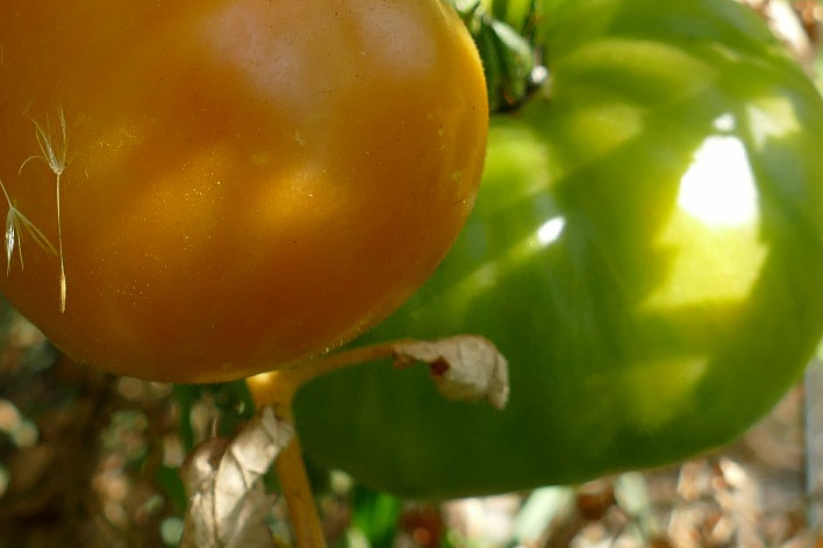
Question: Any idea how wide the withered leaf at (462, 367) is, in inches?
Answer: 0.4

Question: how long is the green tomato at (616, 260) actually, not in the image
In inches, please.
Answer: 3.8

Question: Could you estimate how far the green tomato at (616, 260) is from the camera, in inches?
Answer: 12.6

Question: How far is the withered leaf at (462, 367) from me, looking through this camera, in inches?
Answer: 11.0

